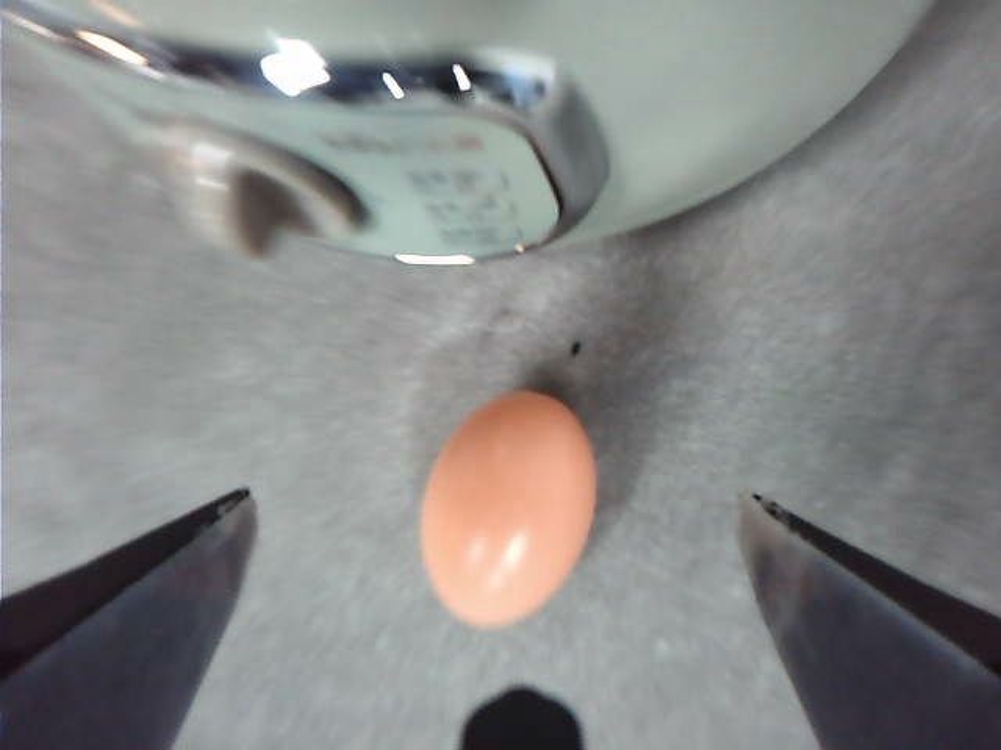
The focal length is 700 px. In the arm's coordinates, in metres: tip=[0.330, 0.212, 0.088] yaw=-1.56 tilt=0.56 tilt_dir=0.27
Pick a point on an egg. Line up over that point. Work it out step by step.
Egg: pixel (507, 503)
Where the gripper would land: (534, 506)
Gap right in the picture ≈ -0.006 m
Gap up in the picture ≈ 0.001 m
Picture right, in the arm's axes = (cos(yaw), sin(yaw)) = (cos(-1.56), sin(-1.56)) = (0.011, -1.000)
Picture up, in the arm's axes = (-sin(yaw), cos(yaw)) = (1.000, 0.011)
Move = gap right × picture right + gap up × picture up = -0.006 × (0.011, -1.000) + 0.001 × (1.000, 0.011) = (0.001, 0.006) m
Goal = tip + move = (0.330, 0.212) + (0.001, 0.006) = (0.331, 0.218) m
Length of the move = √(0.001² + 0.006²) = 0.006 m
Lined up to begin with (within 0.02 m)? 0.006 < 0.02, so yes
